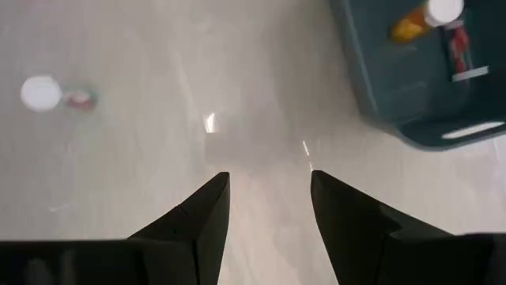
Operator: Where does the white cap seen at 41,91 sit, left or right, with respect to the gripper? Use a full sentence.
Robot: In this image, the white cap seen at 41,91 sits on the gripper's left.
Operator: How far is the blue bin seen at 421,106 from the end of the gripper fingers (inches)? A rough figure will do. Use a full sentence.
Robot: The separation between the fingertips and the blue bin seen at 421,106 measures 9 in.
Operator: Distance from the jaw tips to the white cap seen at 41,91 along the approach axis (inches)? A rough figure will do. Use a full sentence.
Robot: The forward distance from the fingertips along the gripper's axis to the white cap seen at 41,91 is 4 in.
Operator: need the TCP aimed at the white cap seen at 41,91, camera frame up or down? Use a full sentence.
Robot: In image space, the end effector points at the white cap seen at 41,91 after moving up.
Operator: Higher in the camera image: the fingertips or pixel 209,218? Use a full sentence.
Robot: The fingertips are higher in the camera image.
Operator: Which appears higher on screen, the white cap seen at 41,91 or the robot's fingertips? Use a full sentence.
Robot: In the image, the white cap seen at 41,91 appears higher than the robot's fingertips.
